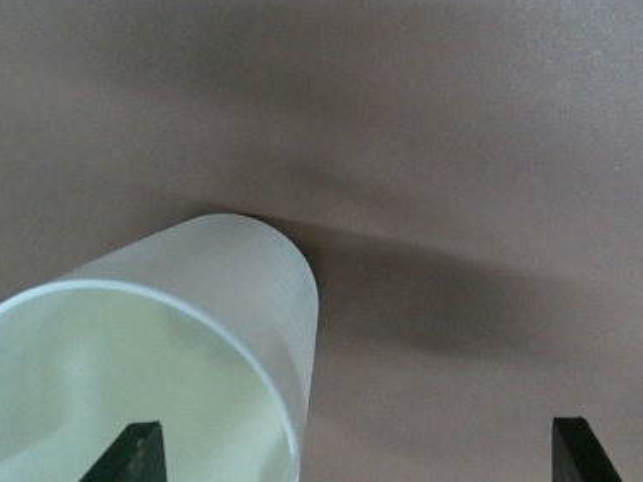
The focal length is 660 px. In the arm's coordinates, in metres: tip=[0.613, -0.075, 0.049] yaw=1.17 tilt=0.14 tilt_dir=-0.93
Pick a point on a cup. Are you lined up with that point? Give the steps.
Cup: at (184, 331)
Spot straight below the gripper: (377, 336)
Gap right in the image: about -0.064 m
Gap up in the image: about 0.001 m
Image right, in the arm's axes = (cos(yaw), sin(yaw)) = (cos(1.17), sin(1.17)) = (0.390, 0.921)
Image up, in the arm's axes = (-sin(yaw), cos(yaw)) = (-0.921, 0.390)
Move = gap right * image right + gap up * image up = -0.064 * (0.390, 0.921) + 0.001 * (-0.921, 0.390) = (-0.026, -0.059) m
New position = tip + move = (0.613, -0.075) + (-0.026, -0.059) = (0.587, -0.134) m
Distance to move = sqrt((-0.026)^2 + (-0.059)^2) = 0.064 m
Lined up (within 0.02 m)? 0.064 >= 0.02, so no
